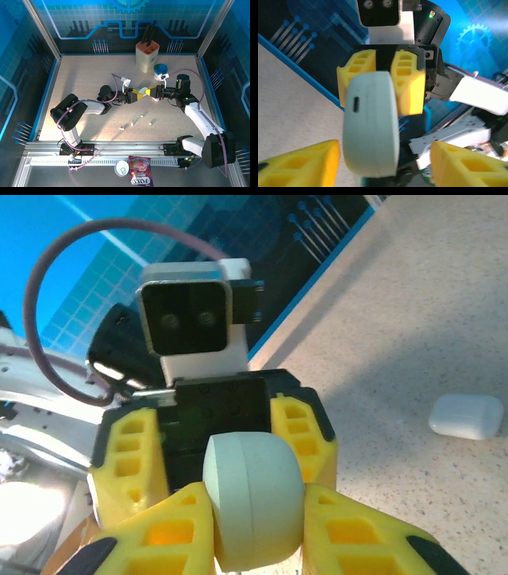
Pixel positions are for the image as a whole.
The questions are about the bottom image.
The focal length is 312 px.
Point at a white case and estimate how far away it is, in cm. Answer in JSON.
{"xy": [467, 415], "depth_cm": 28.5}
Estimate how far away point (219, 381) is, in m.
0.179
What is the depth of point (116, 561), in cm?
5.7
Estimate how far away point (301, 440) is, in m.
0.138
